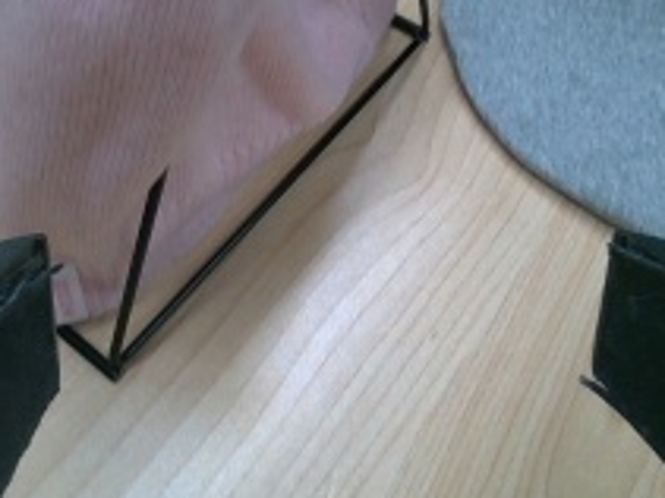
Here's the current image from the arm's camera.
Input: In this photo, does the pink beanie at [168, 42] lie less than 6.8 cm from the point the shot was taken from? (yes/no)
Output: no
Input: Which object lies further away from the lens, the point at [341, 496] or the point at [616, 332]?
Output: point at [341, 496]
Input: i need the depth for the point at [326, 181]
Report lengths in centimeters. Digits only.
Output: 26
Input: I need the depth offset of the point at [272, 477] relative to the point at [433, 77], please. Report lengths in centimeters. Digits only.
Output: -8
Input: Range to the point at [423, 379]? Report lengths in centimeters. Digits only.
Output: 22
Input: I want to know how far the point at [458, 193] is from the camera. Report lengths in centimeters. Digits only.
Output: 26
